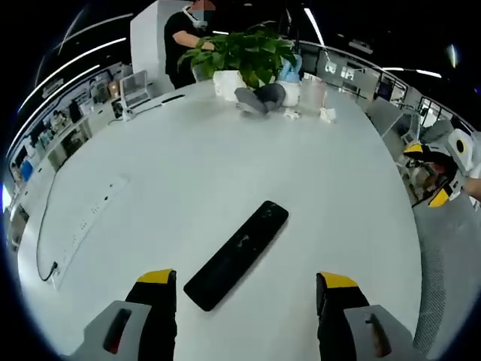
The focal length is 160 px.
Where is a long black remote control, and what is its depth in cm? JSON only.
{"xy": [237, 254], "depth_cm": 16.1}
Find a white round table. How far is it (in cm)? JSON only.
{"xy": [188, 165], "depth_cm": 27.2}
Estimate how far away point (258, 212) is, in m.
0.197
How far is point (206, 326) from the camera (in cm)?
11.7
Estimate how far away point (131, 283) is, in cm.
13.4
